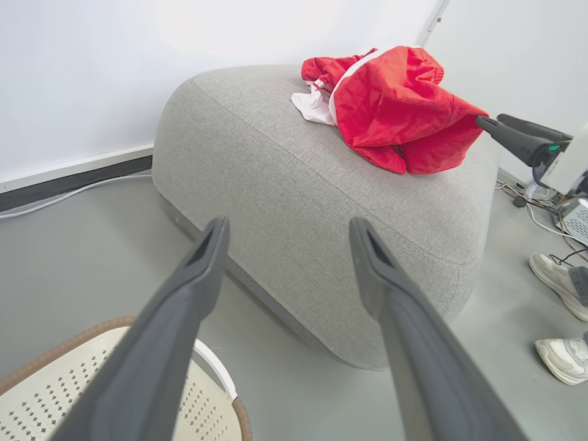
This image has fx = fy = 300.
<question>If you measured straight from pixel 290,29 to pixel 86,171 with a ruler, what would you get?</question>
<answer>56.0 cm</answer>
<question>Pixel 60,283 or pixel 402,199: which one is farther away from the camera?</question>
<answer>pixel 60,283</answer>
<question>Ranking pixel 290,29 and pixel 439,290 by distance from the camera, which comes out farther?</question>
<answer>pixel 290,29</answer>
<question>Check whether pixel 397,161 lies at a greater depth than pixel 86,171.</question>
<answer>no</answer>
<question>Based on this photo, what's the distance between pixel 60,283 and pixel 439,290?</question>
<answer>50.3 cm</answer>
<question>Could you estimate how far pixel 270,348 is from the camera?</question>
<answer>48.3 cm</answer>
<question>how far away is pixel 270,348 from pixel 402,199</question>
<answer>30.9 cm</answer>
